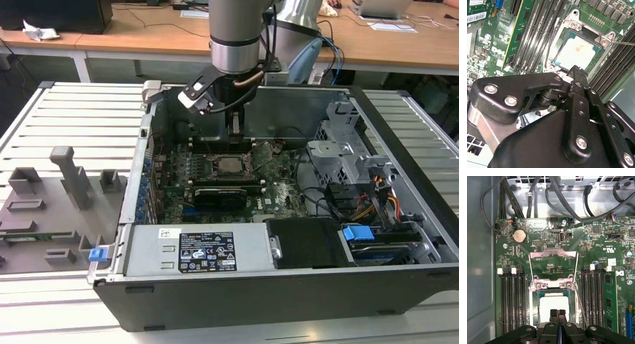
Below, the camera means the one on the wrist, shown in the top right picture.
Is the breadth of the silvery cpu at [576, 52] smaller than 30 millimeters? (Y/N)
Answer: N.
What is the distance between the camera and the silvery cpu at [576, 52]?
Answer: Looks like 0.191 meters.
